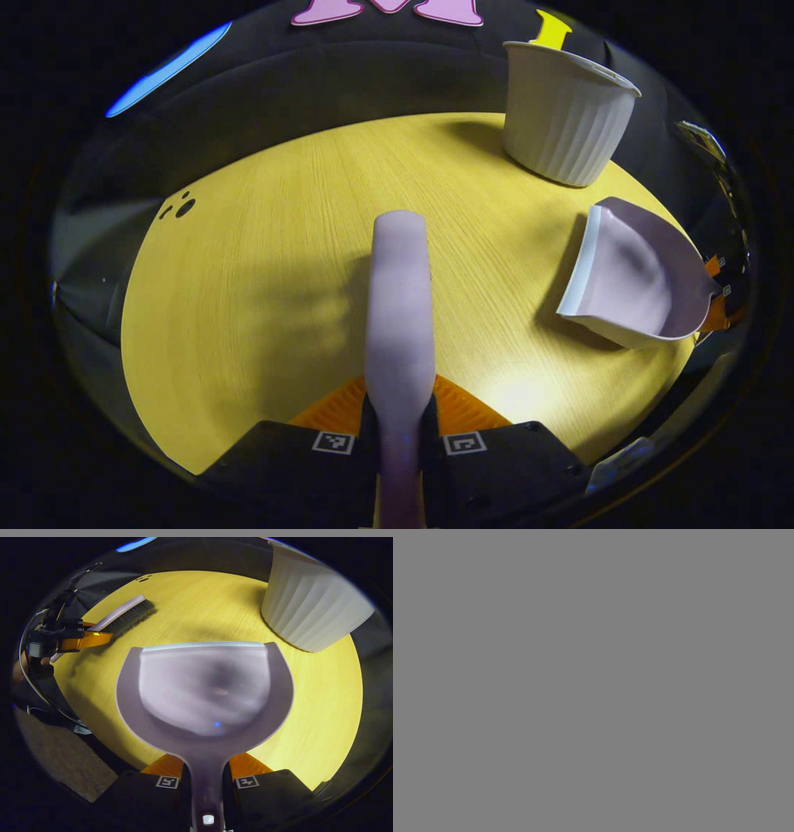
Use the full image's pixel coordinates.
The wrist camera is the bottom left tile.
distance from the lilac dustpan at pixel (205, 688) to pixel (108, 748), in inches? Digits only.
8.7

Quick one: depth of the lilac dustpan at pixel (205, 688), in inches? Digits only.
6.6

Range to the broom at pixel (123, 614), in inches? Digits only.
8.2

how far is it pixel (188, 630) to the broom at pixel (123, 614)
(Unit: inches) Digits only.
5.9

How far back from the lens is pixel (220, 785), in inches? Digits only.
2.7

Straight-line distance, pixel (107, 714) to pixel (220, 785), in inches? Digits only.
8.9

